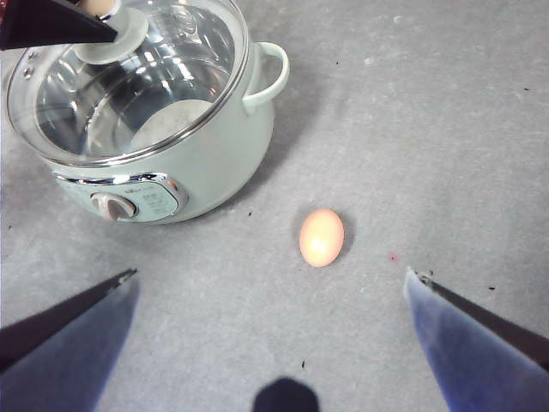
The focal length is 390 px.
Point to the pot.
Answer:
[224,155]

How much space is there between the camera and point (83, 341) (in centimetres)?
9.4

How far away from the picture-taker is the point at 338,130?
460 mm

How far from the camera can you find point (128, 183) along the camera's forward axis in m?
0.34

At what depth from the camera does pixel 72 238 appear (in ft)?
1.48

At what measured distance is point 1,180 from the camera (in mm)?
509

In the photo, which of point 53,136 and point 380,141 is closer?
point 53,136

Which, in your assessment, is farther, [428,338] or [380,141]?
[380,141]

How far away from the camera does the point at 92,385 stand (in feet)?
0.33

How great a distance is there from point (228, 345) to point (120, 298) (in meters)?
0.28

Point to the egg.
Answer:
(321,238)

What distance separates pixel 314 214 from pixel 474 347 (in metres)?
0.29

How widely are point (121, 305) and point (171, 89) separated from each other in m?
0.41

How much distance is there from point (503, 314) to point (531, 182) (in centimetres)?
14.1

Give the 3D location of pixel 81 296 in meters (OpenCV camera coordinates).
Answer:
(-0.052, 0.024, 0.102)

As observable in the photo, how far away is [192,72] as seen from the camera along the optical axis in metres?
0.45

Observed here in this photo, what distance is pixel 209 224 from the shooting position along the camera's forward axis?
0.43 metres

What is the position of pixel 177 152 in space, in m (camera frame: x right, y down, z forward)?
(-0.088, -0.044, 0.327)

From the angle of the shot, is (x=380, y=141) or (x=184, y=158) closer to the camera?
(x=184, y=158)
